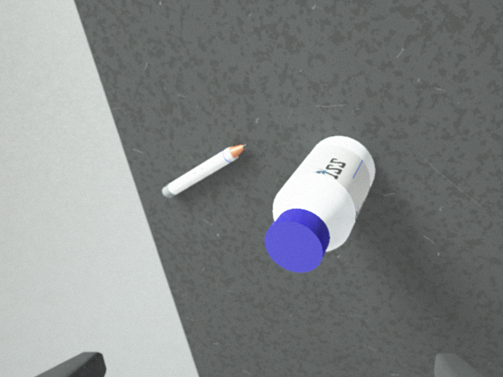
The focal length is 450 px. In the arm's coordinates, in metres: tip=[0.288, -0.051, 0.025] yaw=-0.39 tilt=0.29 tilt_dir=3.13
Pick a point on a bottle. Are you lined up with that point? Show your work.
Bottle: pixel (320, 203)
Where the gripper would land: (344, 211)
Error right in the picture ≈ -0.010 m
Error up in the picture ≈ 0.007 m
Picture right, in the arm's axes = (cos(yaw), sin(yaw)) = (cos(-0.39), sin(-0.39)) = (0.925, -0.380)
Picture up, in the arm's axes = (-sin(yaw), cos(yaw)) = (0.380, 0.925)
Move = error right × picture right + error up × picture up = -0.010 × (0.925, -0.380) + 0.007 × (0.380, 0.925) = (-0.007, 0.010) m
Target = tip + move = (0.288, -0.051) + (-0.007, 0.010) = (0.281, -0.041) m
Distance to move = √((-0.007)² + 0.010²) = 0.012 m
Lined up (within 0.02 m)? 0.012 < 0.02, so yes
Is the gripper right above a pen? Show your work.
Pen: pixel (203, 171)
Where the gripper would land: (344, 211)
Error right in the picture ≈ -0.118 m
Error up in the picture ≈ -0.020 m (measured in the arm's xy plane; from this camera angle, the point appears above the landing spot)
Picture right, in the arm's axes = (cos(yaw), sin(yaw)) = (cos(-0.39), sin(-0.39)) = (0.925, -0.380)
Picture up, in the arm's axes = (-sin(yaw), cos(yaw)) = (0.380, 0.925)
Move = error right × picture right + error up × picture up = -0.118 × (0.925, -0.380) + (-0.020) × (0.380, 0.925) = (-0.117, 0.026) m
Target = tip + move = (0.288, -0.051) + (-0.117, 0.026) = (0.171, -0.025) m
Distance to move = √((-0.117)² + 0.026²) = 0.120 m
Lined up (within 0.02 m)? 0.120 ≥ 0.02, so no
